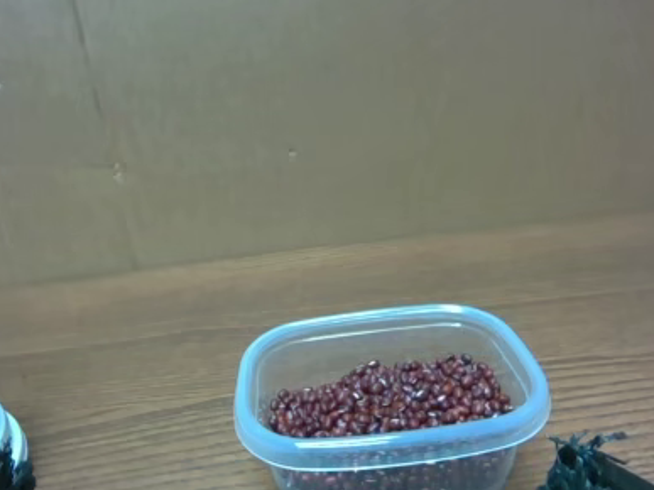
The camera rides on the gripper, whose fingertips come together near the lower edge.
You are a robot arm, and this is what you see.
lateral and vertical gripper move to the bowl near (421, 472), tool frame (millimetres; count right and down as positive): 65, 125
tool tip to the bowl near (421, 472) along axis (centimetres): 12.9
